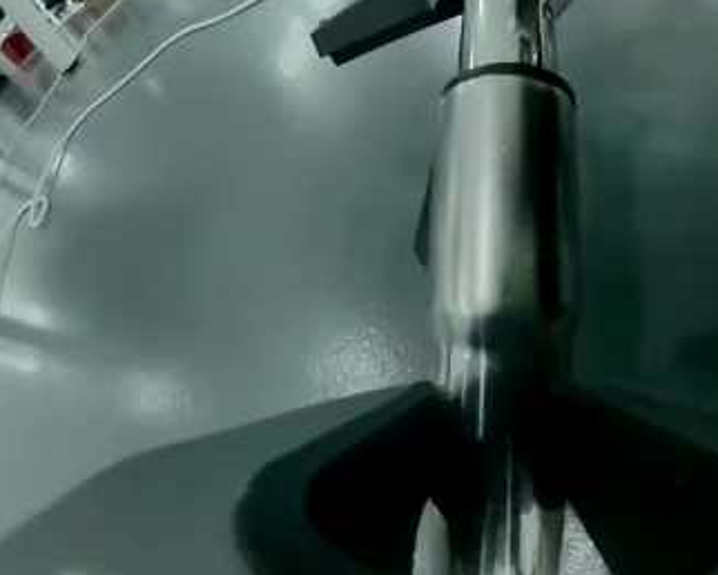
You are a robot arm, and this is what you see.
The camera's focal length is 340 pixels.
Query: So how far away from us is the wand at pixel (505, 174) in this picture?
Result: 76 millimetres from the camera.
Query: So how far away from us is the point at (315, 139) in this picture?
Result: 297 millimetres from the camera.
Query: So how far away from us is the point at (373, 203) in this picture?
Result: 252 millimetres from the camera.
